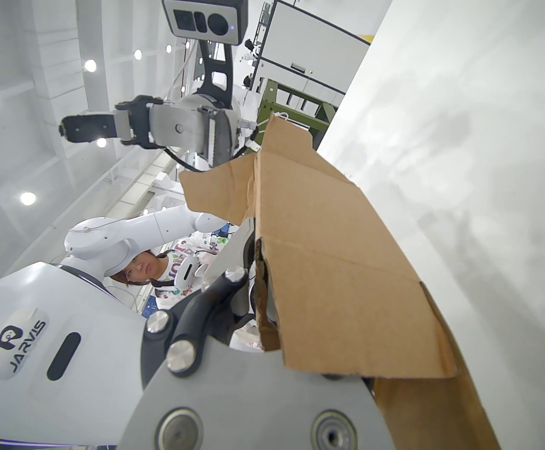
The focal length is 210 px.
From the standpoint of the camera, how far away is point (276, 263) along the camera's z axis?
0.219 ft

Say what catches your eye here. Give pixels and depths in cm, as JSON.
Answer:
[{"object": "brown cardboard carton", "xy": [341, 264], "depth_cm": 7.7}]

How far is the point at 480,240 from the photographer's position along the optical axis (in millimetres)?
154

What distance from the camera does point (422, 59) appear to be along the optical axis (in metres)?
0.252

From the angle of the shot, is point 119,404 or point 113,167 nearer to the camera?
point 119,404

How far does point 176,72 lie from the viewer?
5489mm

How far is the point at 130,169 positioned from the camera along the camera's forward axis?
16.825 feet

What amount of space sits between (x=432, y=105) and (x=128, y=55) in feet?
18.830

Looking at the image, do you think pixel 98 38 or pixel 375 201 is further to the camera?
pixel 98 38

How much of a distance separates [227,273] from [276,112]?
2.648ft

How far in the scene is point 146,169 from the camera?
5483 millimetres

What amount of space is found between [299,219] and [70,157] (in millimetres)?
5438

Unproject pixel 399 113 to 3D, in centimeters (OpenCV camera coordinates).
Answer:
(18.9, -14.1, 28.0)

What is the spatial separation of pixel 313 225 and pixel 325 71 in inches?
59.80

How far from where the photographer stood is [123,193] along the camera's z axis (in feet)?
16.170

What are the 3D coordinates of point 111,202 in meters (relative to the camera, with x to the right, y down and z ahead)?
(-3.756, -0.230, 4.677)

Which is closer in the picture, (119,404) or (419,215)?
(419,215)

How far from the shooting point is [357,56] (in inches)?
45.18
